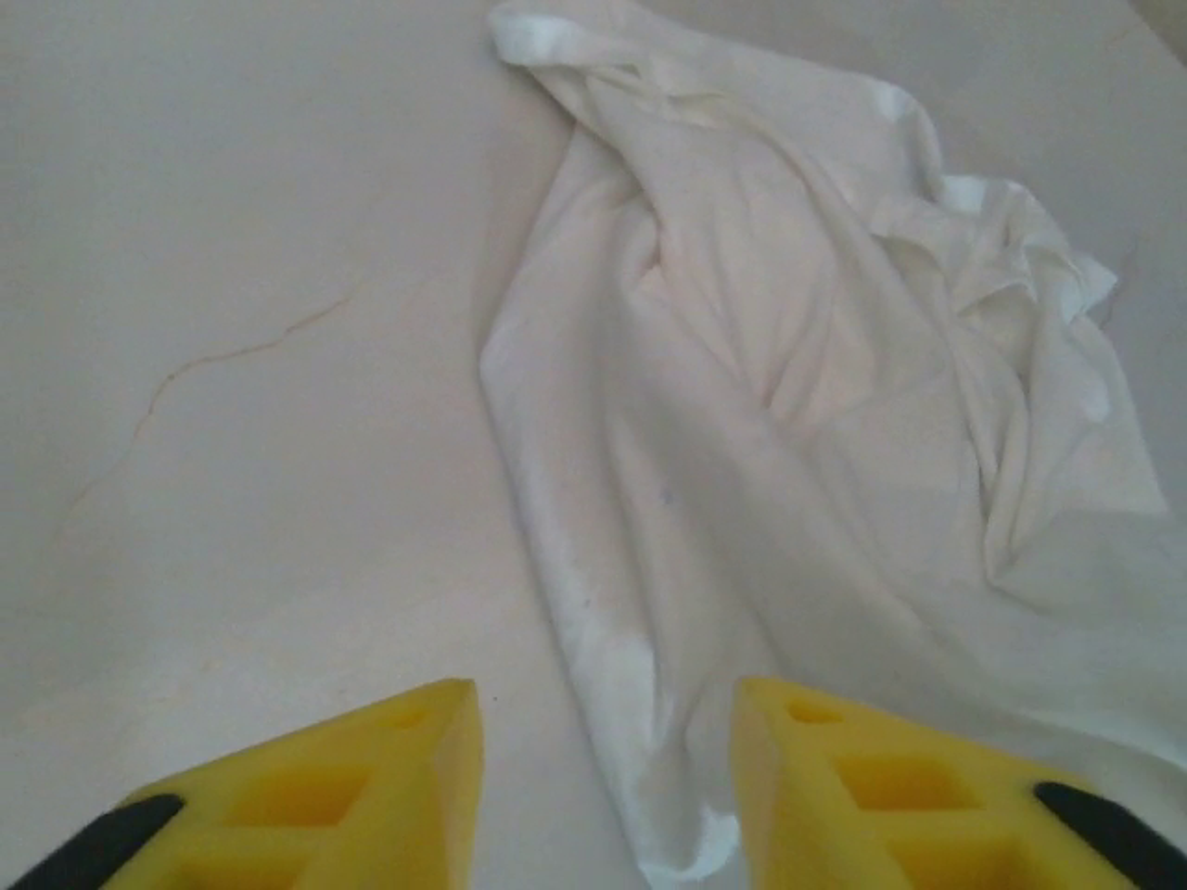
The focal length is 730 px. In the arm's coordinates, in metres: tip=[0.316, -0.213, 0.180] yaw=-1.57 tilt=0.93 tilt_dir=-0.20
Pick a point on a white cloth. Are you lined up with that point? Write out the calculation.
White cloth: at (818, 431)
Spot straight below the gripper: (477, 767)
Offset right in the picture ≈ 0.121 m
Offset up in the picture ≈ 0.120 m
Picture right, in the arm's axes = (cos(yaw), sin(yaw)) = (cos(-1.57), sin(-1.57)) = (0.001, -1.000)
Picture up, in the arm's axes = (-sin(yaw), cos(yaw)) = (1.000, 0.001)
Move = offset right · picture right + offset up · picture up = 0.121 · (0.001, -1.000) + 0.120 · (1.000, 0.001) = (0.120, -0.121) m
New position = tip + move = (0.316, -0.213) + (0.120, -0.121) = (0.436, -0.334) m
Distance to move = √(0.120² + (-0.121)²) = 0.170 m
Lined up (within 0.02 m)? 0.170 ≥ 0.02, so no
